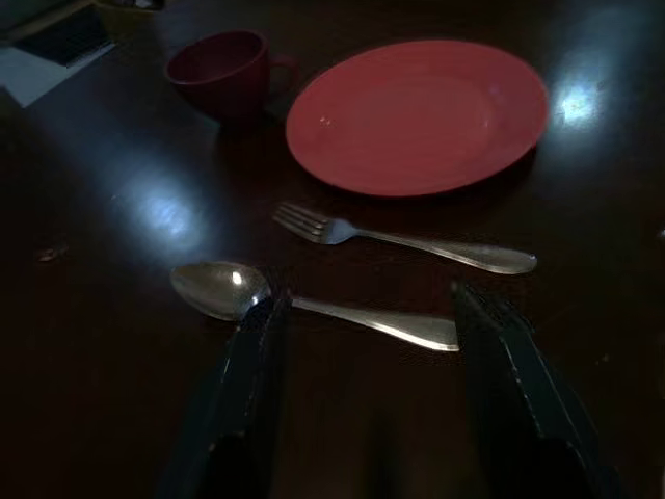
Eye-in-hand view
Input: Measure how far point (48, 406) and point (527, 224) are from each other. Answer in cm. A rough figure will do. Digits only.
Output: 30
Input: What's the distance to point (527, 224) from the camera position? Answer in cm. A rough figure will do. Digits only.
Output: 26
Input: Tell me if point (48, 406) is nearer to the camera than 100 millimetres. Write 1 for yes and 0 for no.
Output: 0
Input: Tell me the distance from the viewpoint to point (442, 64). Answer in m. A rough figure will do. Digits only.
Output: 0.38
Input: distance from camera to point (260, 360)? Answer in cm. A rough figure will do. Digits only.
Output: 8
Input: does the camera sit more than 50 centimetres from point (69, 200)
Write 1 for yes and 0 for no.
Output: 0
